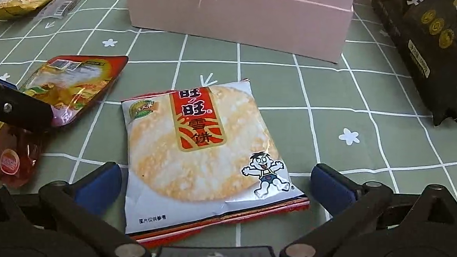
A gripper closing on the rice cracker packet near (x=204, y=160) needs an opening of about 0.075 m.
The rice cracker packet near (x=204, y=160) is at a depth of 0.138 m.
